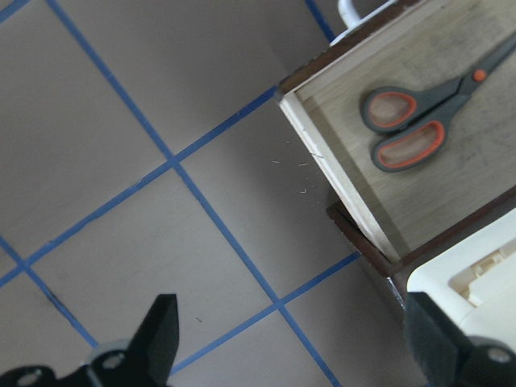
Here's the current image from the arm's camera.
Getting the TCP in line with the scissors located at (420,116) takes 5.2 inches to the right and 4.3 inches up.
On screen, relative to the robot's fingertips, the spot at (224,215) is higher.
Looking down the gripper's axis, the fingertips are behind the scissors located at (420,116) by 7.4 inches.
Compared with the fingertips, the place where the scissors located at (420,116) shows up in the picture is higher.
